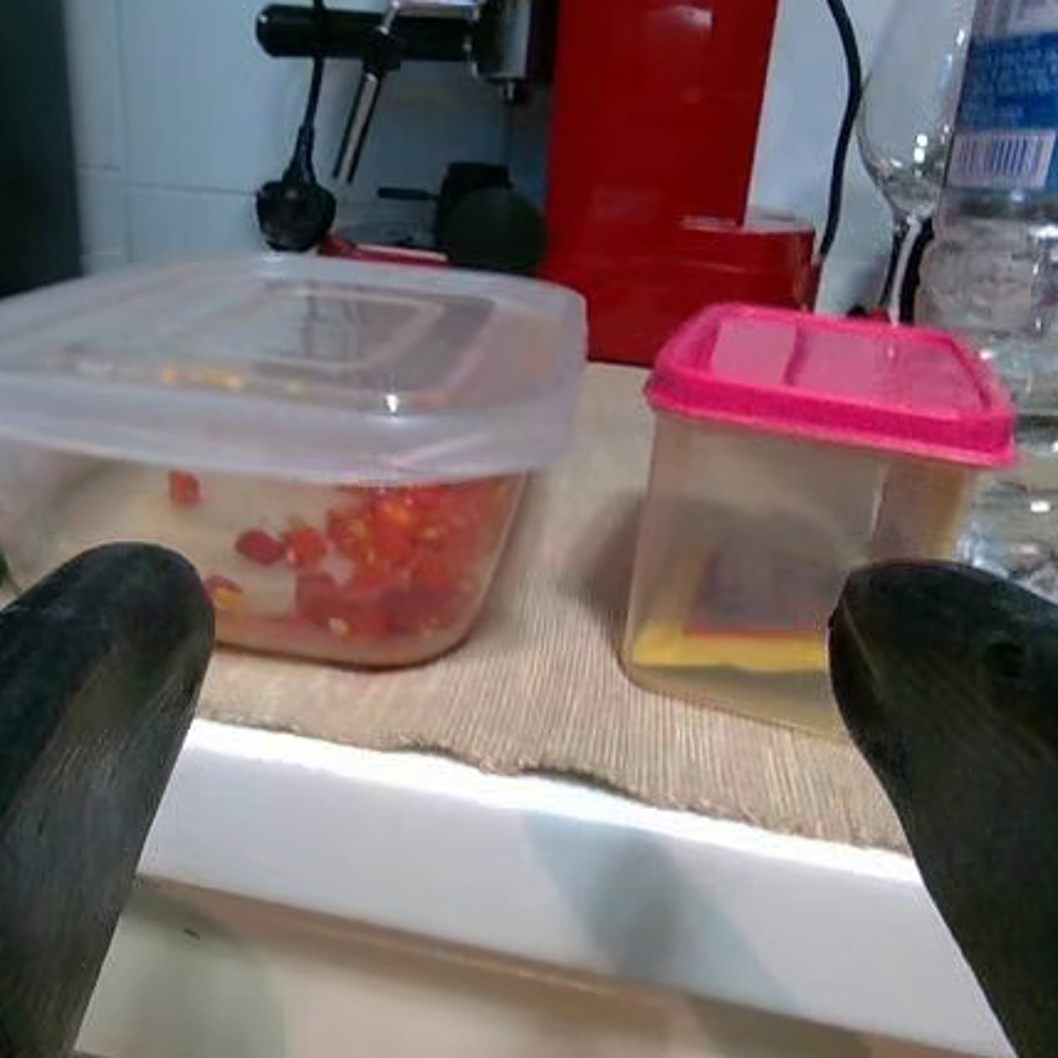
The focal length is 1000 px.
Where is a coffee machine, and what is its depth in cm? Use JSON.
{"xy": [648, 30], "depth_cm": 45.8}
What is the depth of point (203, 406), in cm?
18.1
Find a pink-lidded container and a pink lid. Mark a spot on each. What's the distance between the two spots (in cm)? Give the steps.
Pink-lidded container: pixel (824, 446), depth: about 17.3 cm
Pink lid: pixel (878, 401), depth: about 16.8 cm
Offset in the image plane: about 1.0 cm
Depth offset = 17.3 - 16.8 = 0.5 cm
Total distance = sqrt(offset in the image plane^2 + depth offset^2) = sqrt(1.0^2 + 0.5^2) = 1.1 cm
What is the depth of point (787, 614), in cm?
19.1
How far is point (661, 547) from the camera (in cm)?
19.6
